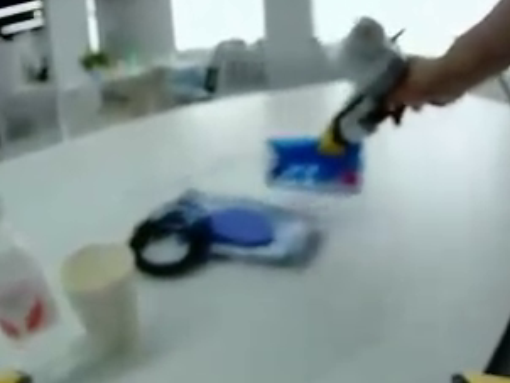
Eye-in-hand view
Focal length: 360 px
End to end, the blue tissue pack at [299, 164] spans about 127 mm.
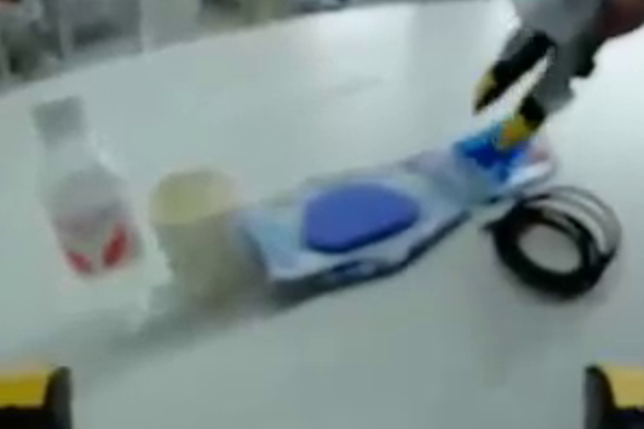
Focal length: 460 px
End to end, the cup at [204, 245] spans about 104 mm.
